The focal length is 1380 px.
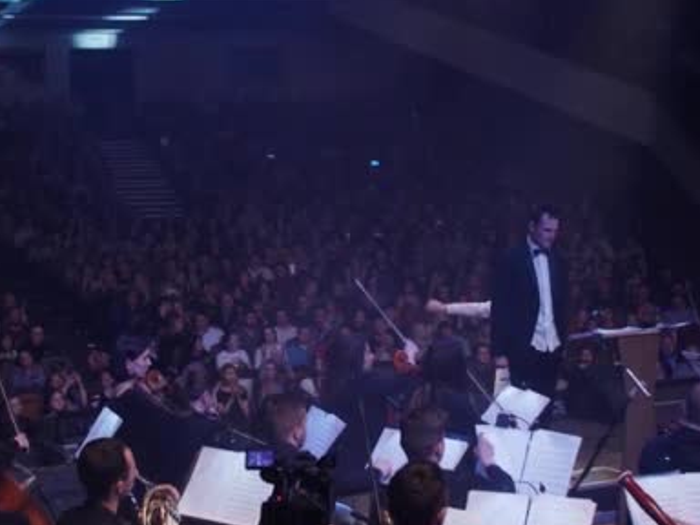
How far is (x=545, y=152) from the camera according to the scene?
20227 mm

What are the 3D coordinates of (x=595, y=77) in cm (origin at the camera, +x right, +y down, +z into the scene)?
(332, -250, 1863)

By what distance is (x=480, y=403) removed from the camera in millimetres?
8161

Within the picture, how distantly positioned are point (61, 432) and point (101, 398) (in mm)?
443

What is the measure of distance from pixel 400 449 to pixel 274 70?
20899mm

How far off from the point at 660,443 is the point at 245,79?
69.5 ft

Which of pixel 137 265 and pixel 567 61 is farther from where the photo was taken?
pixel 567 61

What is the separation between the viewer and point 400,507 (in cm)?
362

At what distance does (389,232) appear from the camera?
17138 mm

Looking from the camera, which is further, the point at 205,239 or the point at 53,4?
the point at 53,4

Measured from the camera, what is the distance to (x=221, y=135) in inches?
899

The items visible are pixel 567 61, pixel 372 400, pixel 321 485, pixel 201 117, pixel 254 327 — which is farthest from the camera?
pixel 201 117

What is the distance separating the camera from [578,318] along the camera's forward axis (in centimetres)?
1238

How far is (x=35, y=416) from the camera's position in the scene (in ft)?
33.7

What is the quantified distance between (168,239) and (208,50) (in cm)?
1047

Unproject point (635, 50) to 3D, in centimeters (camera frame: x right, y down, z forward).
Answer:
(378, -282, 1825)

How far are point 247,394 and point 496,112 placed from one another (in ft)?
37.9

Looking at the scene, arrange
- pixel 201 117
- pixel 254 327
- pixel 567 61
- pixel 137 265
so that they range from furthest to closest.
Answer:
1. pixel 201 117
2. pixel 567 61
3. pixel 137 265
4. pixel 254 327

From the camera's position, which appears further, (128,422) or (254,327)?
(254,327)

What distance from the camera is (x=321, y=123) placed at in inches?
955

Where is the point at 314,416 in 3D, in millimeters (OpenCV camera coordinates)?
(-165, 714, 6394)

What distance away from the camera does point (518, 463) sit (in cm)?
587

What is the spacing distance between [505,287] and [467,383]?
685 millimetres
